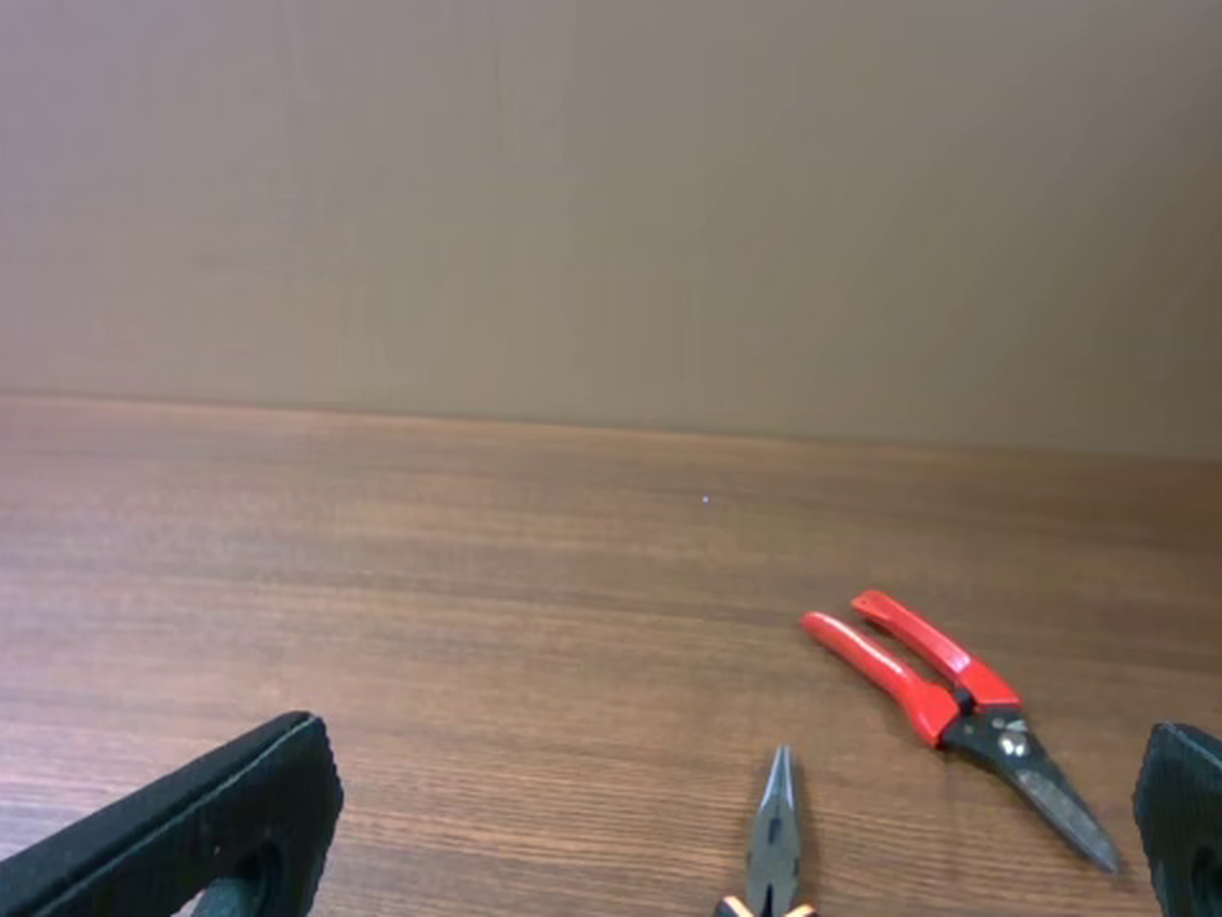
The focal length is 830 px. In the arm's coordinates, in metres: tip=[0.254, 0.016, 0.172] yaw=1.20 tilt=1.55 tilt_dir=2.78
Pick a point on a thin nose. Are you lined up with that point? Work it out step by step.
Thin nose: pixel (777, 813)
Spot straight below the gripper: below the picture
Gap right in the picture ≈ 0.019 m
Gap up in the picture ≈ 0.147 m
Picture right, in the arm's axes = (cos(yaw), sin(yaw)) = (cos(1.20), sin(1.20)) = (0.362, 0.932)
Picture up, in the arm's axes = (-sin(yaw), cos(yaw)) = (-0.932, 0.362)
Move = gap right × picture right + gap up × picture up = 0.019 × (0.362, 0.932) + 0.147 × (-0.932, 0.362) = (-0.130, 0.071) m
Target = tip + move = (0.254, 0.016) + (-0.130, 0.071) = (0.124, 0.087) m
Length of the move = √((-0.130)² + 0.071²) = 0.148 m
Lined up (within 0.02 m)? 0.148 ≥ 0.02, so no
